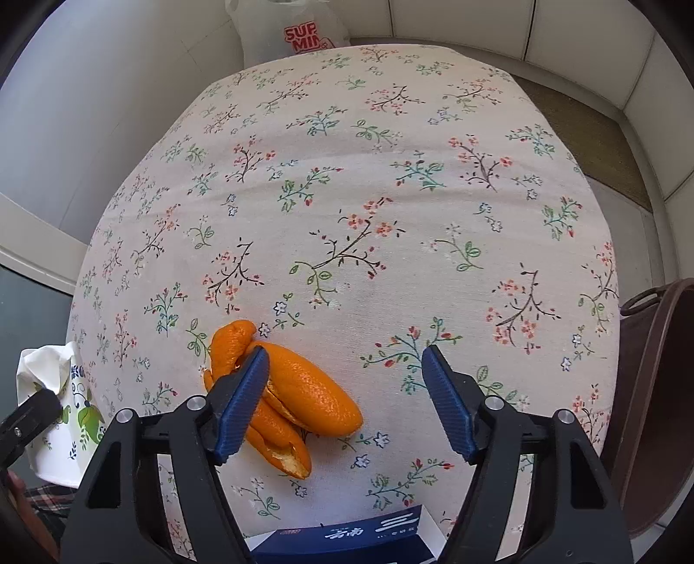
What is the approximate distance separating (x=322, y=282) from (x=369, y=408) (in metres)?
0.082

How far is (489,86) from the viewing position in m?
0.200

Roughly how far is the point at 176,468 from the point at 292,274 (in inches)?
5.53

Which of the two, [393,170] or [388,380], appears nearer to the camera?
[388,380]

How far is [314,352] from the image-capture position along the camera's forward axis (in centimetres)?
15.7

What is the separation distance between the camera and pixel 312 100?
22.8 centimetres

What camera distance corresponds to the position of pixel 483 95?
0.642ft

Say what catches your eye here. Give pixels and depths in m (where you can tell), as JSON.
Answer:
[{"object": "brown bin", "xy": [650, 391]}, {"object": "floral tablecloth", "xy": [347, 196], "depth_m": 0.183}]

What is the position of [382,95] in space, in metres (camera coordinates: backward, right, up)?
(-0.214, 0.035, 0.183)

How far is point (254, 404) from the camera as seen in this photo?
3.56 inches

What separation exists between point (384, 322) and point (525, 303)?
0.300 ft

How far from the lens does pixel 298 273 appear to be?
0.570ft

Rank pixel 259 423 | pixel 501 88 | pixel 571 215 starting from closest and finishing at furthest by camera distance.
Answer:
pixel 259 423 < pixel 571 215 < pixel 501 88

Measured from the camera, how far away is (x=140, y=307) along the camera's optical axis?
19.6 cm

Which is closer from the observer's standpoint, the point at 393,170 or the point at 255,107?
the point at 393,170

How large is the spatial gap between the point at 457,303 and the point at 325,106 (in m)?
0.218

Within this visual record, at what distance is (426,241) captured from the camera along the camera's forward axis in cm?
16.4

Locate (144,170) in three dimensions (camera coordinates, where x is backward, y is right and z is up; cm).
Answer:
(-27.3, -28.6, 15.9)
